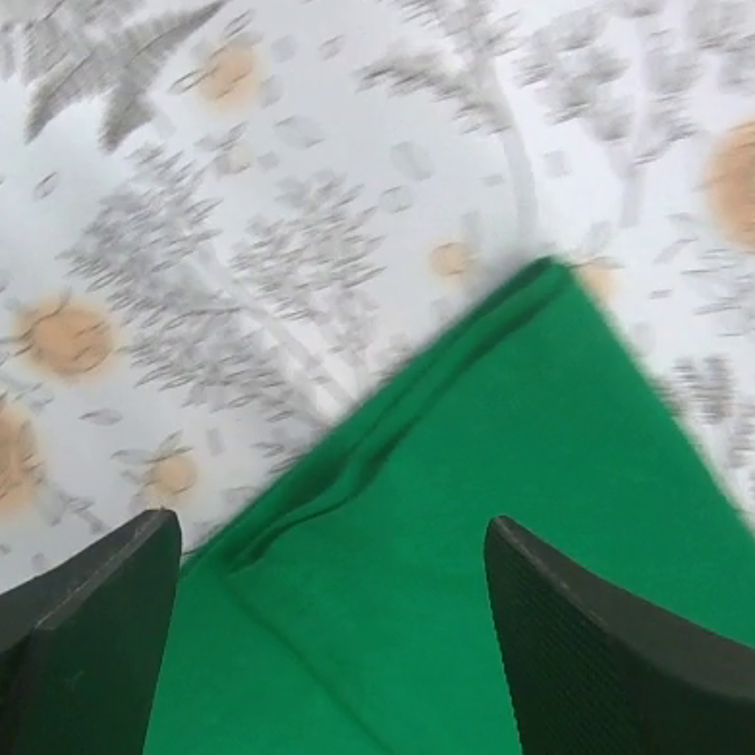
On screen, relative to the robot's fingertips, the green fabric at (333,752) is lower.
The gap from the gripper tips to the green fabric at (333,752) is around 102 mm.
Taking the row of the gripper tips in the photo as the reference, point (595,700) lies below it.
